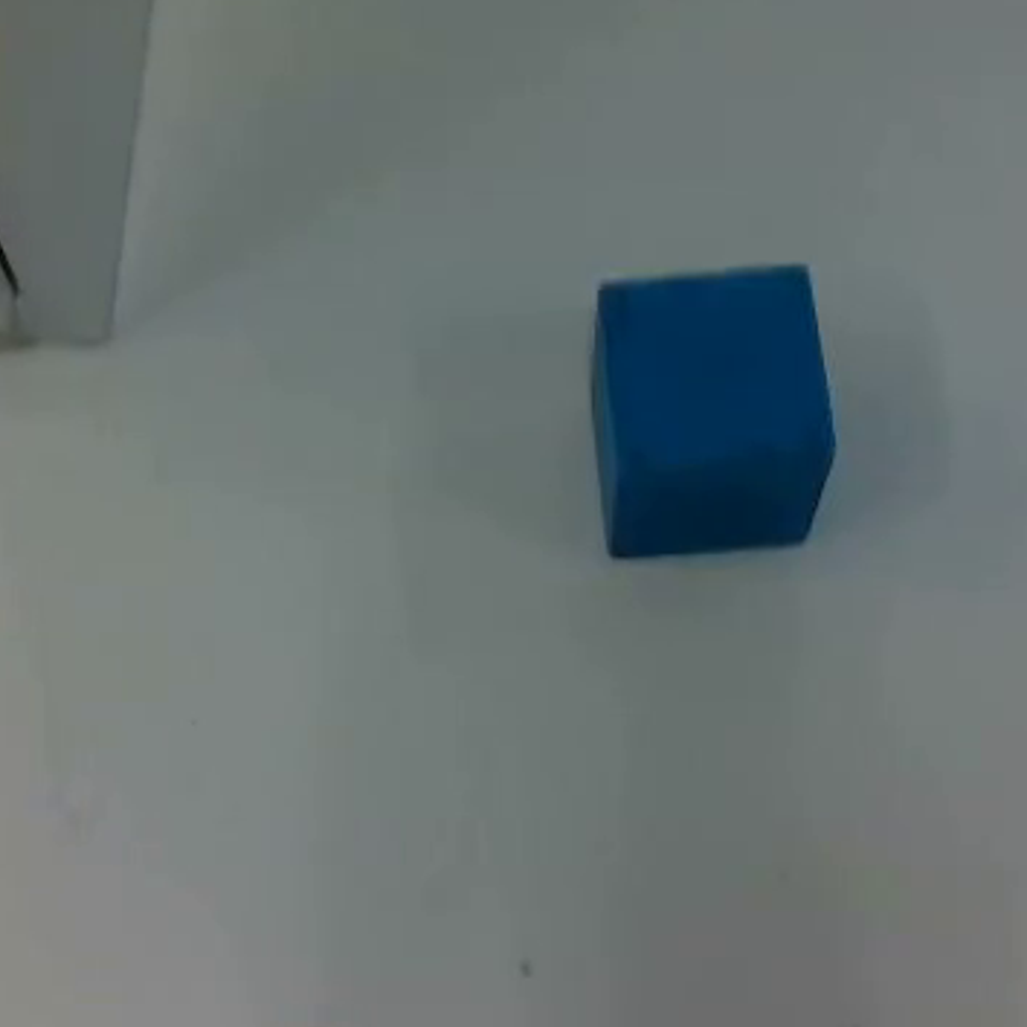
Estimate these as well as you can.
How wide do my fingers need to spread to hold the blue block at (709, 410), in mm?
Probably around 53 millimeters.
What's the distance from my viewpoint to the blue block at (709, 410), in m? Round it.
I'd estimate 0.40 meters.
